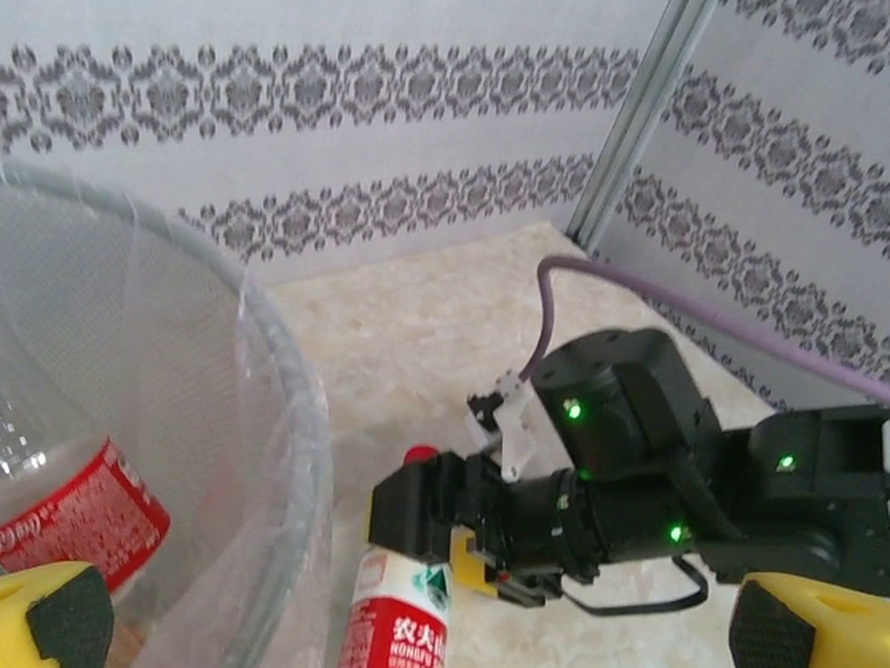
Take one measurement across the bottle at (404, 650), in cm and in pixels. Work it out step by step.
Actual span ~ 5.9 cm
Opposite edges: (344, 644), (444, 654)
Span in pixels = sqrt((444 - 344)**2 + (654 - 644)**2) = 100 px
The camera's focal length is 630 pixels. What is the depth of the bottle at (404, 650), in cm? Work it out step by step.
Distance = focal length * actual span / span in pixels = 630 * 5.9 / 100 = 37.2 cm
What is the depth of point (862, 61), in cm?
60.2
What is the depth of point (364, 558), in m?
0.417
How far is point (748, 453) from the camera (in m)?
0.286
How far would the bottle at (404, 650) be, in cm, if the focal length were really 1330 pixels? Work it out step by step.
Distance = focal length * actual span / span in pixels = 1330 * 5.9 / 100 = 78.5 cm
